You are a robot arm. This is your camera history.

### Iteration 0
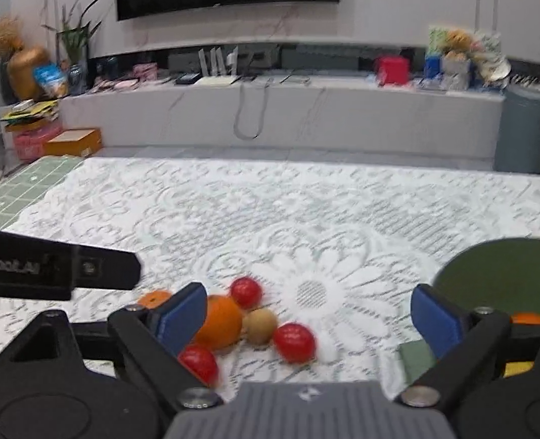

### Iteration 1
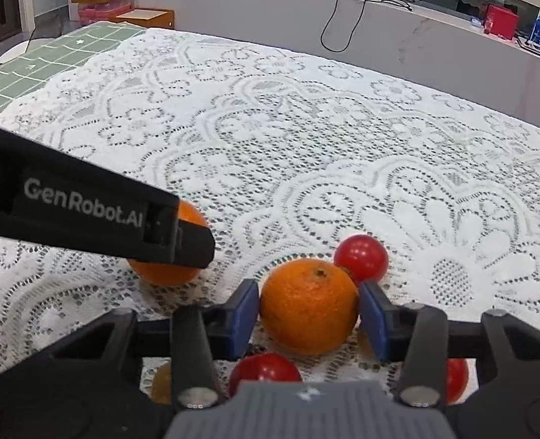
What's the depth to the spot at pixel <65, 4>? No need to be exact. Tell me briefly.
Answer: 213 cm, roughly.
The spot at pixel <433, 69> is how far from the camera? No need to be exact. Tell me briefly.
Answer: Maybe 139 cm.
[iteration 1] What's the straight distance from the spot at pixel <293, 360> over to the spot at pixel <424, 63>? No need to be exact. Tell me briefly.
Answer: That's roughly 154 cm.
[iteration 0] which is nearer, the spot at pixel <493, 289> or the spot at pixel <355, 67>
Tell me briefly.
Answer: The spot at pixel <493, 289> is closer to the camera.
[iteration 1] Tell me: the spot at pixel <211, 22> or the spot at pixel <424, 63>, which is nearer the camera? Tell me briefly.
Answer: It's the spot at pixel <424, 63>.
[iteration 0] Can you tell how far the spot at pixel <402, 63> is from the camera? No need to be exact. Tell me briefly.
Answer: About 161 cm.
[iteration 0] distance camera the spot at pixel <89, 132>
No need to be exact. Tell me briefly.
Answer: 190 cm from the camera.
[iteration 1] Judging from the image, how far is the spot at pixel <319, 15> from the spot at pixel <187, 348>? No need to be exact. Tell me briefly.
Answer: It's about 166 cm.
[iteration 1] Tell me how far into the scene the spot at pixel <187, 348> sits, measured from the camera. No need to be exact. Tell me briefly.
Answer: Somewhere near 8 cm.
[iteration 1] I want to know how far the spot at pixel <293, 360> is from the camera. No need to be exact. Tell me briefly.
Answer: The depth is 17 cm.
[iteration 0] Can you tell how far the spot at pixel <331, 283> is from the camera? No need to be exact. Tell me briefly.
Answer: The depth is 35 cm.
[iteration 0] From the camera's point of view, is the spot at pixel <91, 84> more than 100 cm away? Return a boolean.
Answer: True
